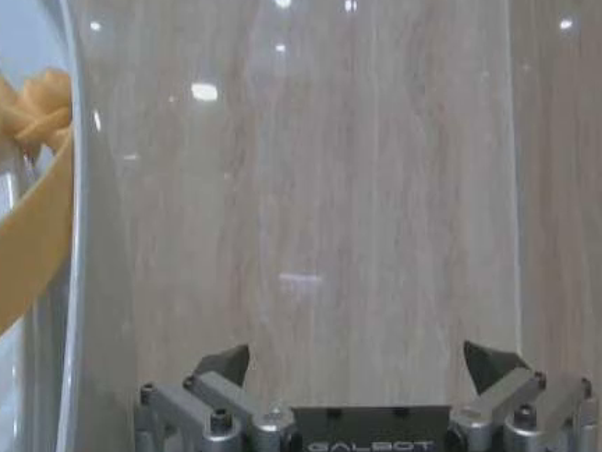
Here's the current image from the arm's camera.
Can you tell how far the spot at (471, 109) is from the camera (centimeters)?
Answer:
about 54.3 centimeters
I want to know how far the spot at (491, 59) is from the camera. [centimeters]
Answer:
about 54.8 centimeters
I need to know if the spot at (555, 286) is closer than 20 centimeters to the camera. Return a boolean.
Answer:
false
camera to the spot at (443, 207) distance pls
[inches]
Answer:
about 20.9 inches
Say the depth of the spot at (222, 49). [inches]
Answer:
about 21.0 inches
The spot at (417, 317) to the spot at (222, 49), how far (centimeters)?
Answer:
about 32.9 centimeters
